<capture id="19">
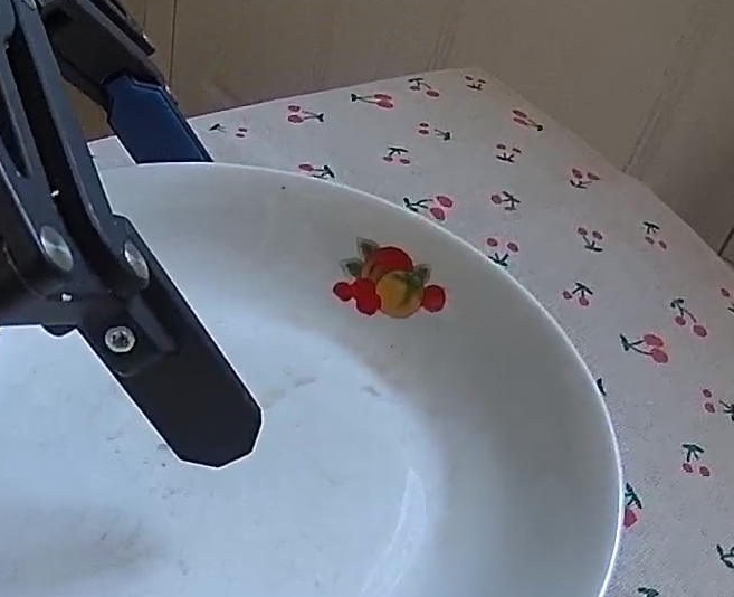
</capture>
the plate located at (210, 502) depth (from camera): 154 millimetres
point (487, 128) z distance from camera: 342 millimetres
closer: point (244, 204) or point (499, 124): point (244, 204)
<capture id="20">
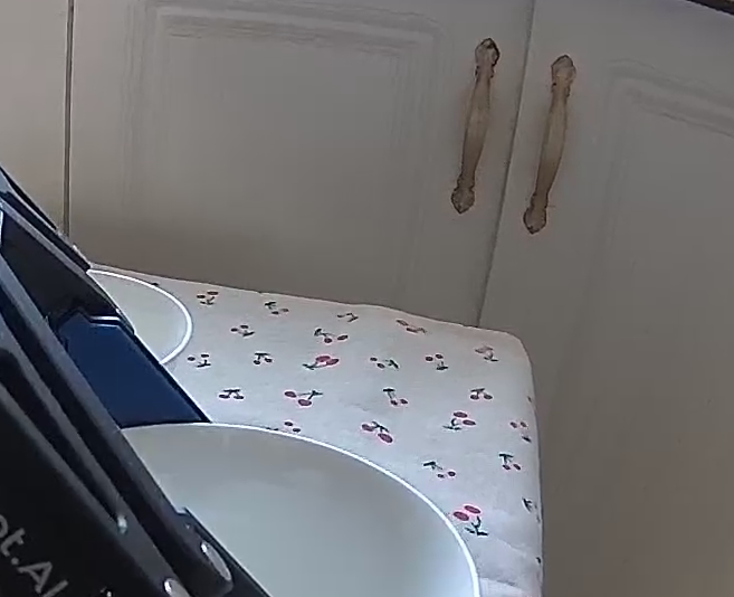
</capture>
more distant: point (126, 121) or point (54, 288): point (126, 121)
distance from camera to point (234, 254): 727 millimetres
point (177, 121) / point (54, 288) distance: 537 millimetres
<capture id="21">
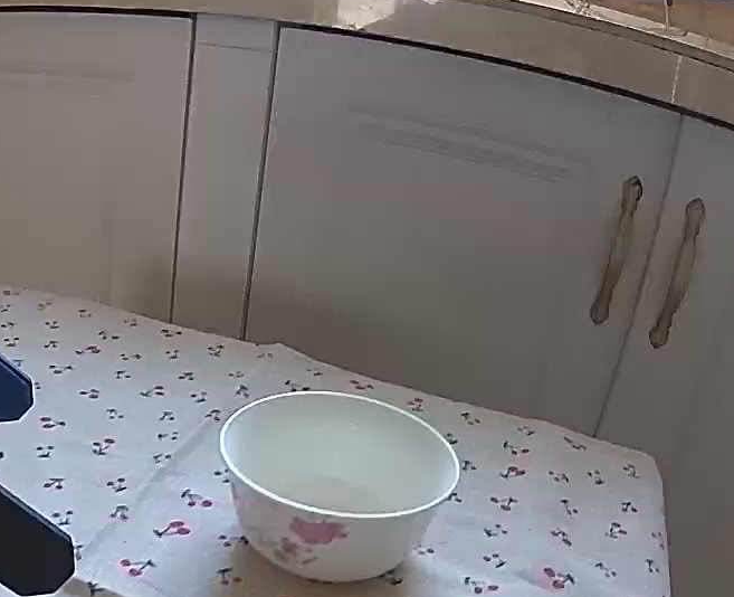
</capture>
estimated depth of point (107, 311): 629 millimetres
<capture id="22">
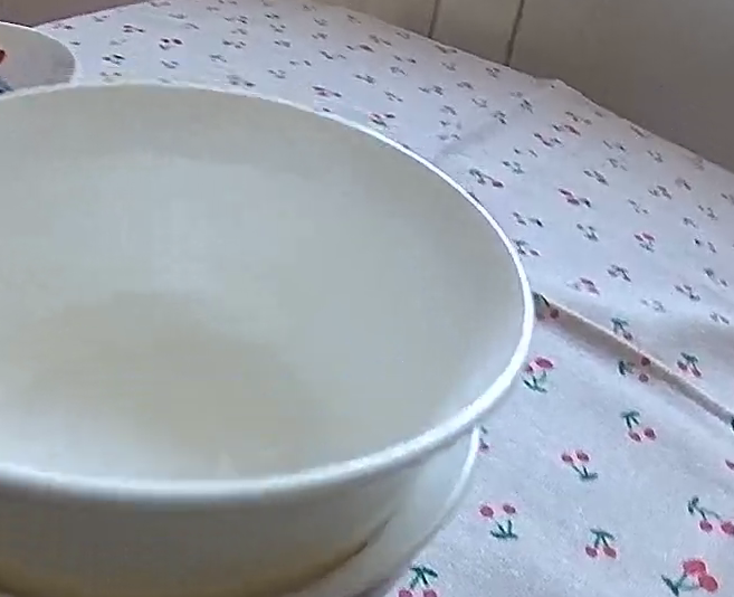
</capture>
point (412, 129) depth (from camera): 435 millimetres
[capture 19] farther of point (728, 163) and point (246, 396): point (728, 163)
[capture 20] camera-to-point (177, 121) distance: 694 millimetres
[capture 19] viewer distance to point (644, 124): 584 millimetres
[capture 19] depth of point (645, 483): 222 millimetres
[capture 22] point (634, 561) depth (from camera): 208 millimetres
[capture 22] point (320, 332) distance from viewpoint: 155 millimetres
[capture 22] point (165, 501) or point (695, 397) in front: point (165, 501)
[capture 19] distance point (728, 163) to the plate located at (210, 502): 496 millimetres
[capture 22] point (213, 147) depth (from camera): 160 millimetres
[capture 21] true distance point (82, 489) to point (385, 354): 475 millimetres
